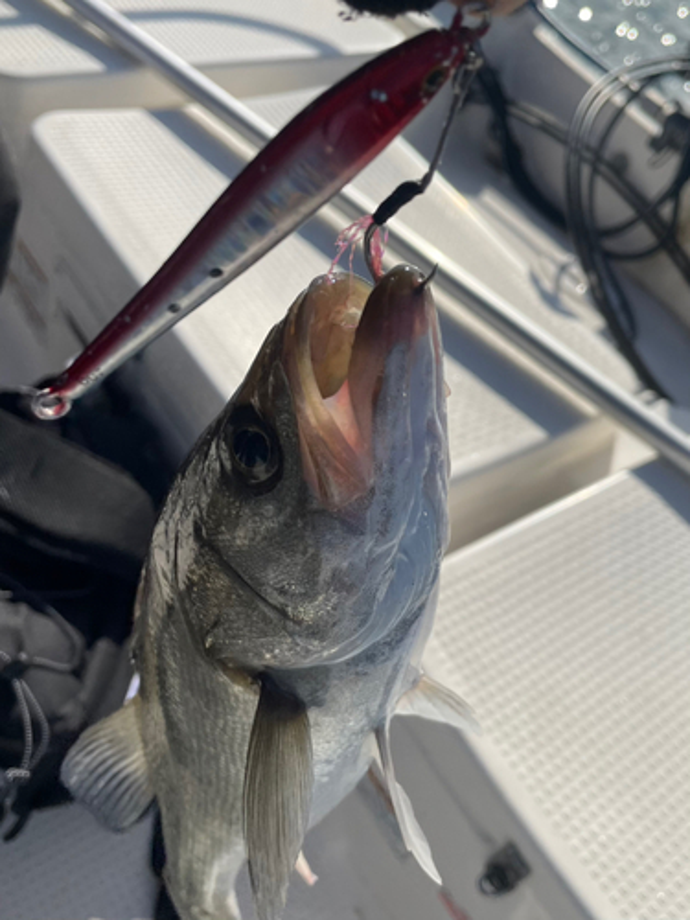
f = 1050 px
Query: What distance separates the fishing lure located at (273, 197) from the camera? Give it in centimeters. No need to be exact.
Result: about 25 cm
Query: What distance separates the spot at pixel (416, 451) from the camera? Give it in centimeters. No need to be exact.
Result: about 27 cm
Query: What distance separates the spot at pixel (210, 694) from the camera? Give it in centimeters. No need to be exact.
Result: about 33 cm
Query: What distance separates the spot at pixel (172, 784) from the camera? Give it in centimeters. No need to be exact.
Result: about 36 cm
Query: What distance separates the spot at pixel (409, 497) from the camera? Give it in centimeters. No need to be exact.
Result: about 28 cm
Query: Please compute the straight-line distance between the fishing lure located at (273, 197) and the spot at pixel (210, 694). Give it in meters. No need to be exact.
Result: about 0.16 m
